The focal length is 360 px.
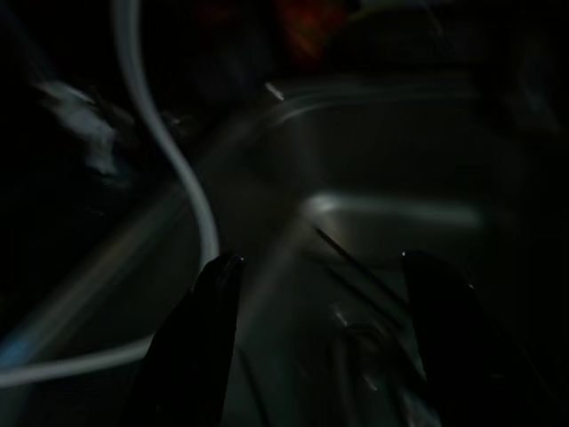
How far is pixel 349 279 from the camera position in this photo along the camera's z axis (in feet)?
1.627

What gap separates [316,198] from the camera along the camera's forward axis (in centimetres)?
57.3

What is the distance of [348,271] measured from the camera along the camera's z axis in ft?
1.657

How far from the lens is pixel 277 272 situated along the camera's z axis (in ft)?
1.706

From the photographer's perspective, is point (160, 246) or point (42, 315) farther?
point (160, 246)

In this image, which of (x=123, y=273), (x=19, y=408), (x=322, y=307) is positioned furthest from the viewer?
(x=322, y=307)

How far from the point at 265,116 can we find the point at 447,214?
284 mm

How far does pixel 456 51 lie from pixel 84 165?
1.451 ft

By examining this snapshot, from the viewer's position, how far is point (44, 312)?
31.8 cm

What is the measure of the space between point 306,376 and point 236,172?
0.264 meters

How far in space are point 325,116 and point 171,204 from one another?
234mm

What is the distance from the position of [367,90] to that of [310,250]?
0.777 feet

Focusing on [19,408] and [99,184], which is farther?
[99,184]

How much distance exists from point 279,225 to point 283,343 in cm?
17.9

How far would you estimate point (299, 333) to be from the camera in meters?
0.455

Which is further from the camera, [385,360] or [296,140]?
[296,140]

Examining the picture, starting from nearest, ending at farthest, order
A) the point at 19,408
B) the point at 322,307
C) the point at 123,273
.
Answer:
the point at 19,408, the point at 123,273, the point at 322,307

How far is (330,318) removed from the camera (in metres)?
0.464

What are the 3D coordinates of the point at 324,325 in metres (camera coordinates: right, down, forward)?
(0.047, 0.145, 0.458)

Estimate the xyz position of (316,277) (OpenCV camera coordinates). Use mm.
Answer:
(40, 95, 509)

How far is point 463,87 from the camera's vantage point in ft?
1.343

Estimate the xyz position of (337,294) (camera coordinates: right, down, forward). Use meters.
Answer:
(0.066, 0.113, 0.485)

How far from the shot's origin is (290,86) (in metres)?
0.512
